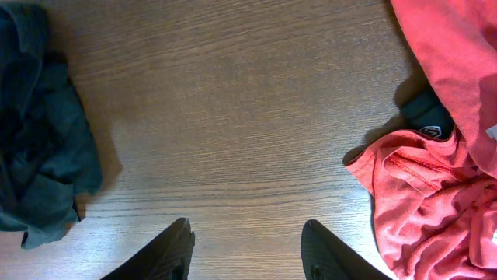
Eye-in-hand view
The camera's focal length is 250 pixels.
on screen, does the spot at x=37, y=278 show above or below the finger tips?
below

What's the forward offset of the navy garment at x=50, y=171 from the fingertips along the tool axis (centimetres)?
about 18.2 centimeters

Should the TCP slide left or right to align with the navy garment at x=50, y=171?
left

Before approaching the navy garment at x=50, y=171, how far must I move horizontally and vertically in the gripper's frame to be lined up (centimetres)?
left 23.5 centimeters, down 8.8 centimeters

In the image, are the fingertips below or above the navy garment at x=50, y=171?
below

